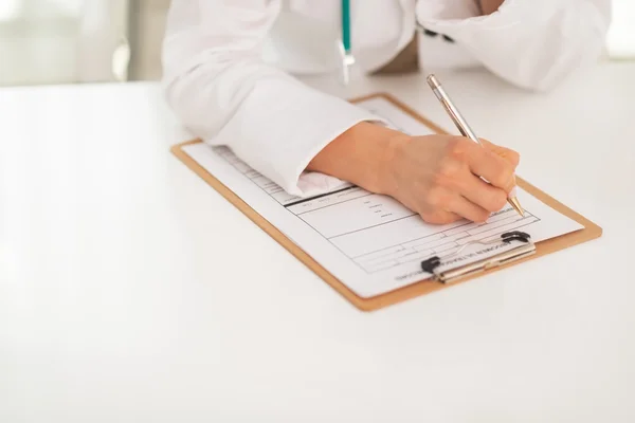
1. Report the depth value at the metal clip on clipboard near <482, 263>.
Depth: 99.3cm.
2. What's the camera's distance to the clipboard near <415, 287>?
Its depth is about 97.4cm.
3. How long would a straight line from the silver pen near <465, 129> to the white paper form near <370, 221> be?
About 11.2cm, straight-line.
4. closer one? the point at <230, 187> / the point at <115, 7>
The point at <230, 187>, it seems.
